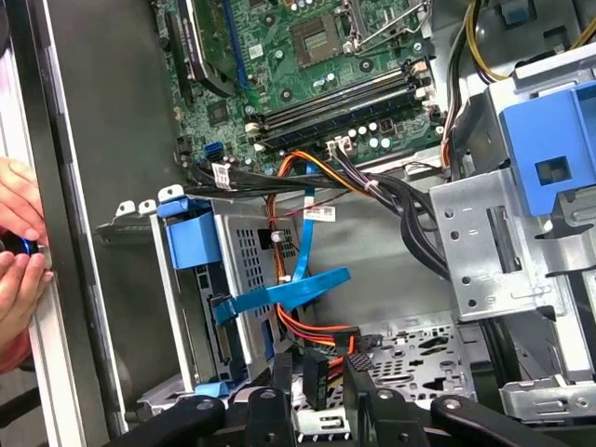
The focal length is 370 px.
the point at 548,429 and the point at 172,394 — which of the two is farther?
the point at 172,394

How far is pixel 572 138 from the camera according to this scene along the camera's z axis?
0.141 meters

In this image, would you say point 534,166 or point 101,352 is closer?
point 534,166

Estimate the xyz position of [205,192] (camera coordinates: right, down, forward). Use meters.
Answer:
(-0.075, -0.030, 0.303)

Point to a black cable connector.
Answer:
(315,376)

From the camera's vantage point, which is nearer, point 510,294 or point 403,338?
point 510,294

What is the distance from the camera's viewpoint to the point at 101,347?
218 mm

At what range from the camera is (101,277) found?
0.222 m

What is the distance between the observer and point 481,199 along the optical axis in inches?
6.26

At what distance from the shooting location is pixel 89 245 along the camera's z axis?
8.73 inches

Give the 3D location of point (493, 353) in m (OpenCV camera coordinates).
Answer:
(0.094, 0.060, 0.175)

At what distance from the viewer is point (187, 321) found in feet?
0.714

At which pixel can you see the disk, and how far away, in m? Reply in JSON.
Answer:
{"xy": [196, 242], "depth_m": 0.210}

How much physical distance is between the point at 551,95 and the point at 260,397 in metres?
0.155

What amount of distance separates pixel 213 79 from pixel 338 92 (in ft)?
0.349

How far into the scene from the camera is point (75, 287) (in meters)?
0.217

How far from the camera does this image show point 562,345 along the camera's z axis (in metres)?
0.151

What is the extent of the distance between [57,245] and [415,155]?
27.3 cm

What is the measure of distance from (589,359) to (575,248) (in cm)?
4.7
